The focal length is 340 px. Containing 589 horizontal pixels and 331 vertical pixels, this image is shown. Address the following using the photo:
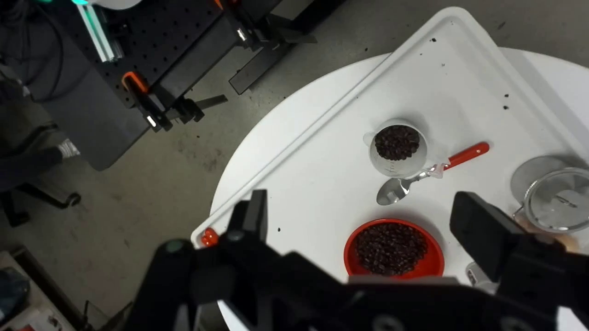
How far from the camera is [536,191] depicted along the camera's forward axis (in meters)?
0.48

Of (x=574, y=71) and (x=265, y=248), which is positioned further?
(x=574, y=71)

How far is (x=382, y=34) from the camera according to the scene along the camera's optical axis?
1.28 meters

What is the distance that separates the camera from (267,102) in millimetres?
1473

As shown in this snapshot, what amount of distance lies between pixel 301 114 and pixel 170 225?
1.43 m

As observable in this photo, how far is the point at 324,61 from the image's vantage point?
1360 mm

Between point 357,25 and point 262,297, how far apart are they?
1.34m

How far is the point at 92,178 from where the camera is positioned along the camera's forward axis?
181.3 centimetres

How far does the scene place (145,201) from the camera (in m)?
1.78

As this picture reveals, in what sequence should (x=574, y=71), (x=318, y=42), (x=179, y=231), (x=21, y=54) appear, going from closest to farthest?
1. (x=574, y=71)
2. (x=21, y=54)
3. (x=318, y=42)
4. (x=179, y=231)

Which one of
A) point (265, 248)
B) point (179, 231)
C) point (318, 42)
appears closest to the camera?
point (265, 248)

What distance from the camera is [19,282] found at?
1953 millimetres

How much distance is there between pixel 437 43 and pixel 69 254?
2.32 metres

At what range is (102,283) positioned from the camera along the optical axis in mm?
2055

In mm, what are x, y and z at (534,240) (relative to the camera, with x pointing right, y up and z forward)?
(85, -26, 119)

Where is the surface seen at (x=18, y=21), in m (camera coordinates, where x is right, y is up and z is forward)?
(-0.458, 0.241, 0.563)

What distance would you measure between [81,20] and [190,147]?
43.19 inches

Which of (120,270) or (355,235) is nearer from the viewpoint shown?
(355,235)

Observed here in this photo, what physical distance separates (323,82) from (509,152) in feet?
1.05

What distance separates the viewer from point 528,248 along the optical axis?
11.3 cm

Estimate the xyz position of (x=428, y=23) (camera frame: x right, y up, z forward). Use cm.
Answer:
(19.2, 20.3, 48.1)

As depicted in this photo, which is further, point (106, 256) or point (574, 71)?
point (106, 256)

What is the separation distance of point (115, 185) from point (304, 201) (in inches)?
58.70
